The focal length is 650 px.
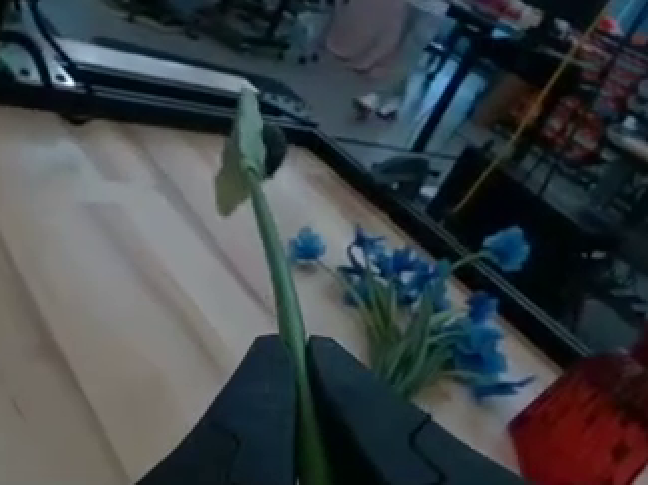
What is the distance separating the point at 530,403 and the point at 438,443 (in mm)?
371

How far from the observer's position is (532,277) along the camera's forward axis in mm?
2279

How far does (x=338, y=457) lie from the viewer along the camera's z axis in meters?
0.08

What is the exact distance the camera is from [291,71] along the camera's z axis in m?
4.50

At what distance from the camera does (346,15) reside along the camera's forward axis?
4913mm

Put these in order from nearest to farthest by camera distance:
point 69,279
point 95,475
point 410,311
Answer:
point 95,475 < point 69,279 < point 410,311

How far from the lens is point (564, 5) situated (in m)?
2.61

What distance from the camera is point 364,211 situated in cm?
62.0

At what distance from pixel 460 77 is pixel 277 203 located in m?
2.86

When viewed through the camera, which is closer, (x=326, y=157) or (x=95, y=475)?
(x=95, y=475)

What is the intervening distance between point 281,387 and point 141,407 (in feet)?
0.72

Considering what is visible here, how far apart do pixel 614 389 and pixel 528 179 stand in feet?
7.08

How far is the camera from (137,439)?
265 mm

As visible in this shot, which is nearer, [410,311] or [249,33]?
[410,311]

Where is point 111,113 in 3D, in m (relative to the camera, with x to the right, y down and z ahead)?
(-0.176, -0.107, 0.521)

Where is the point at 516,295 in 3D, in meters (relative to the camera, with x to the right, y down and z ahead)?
(0.157, 0.045, 0.567)

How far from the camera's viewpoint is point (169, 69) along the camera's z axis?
2.195 feet

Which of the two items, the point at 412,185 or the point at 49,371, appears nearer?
the point at 49,371

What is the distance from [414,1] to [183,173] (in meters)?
4.56

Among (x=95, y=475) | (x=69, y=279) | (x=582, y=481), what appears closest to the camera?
(x=95, y=475)

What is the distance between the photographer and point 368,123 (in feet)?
13.96

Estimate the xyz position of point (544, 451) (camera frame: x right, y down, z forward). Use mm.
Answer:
(122, 118, 383)

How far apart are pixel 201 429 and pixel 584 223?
2.36 m
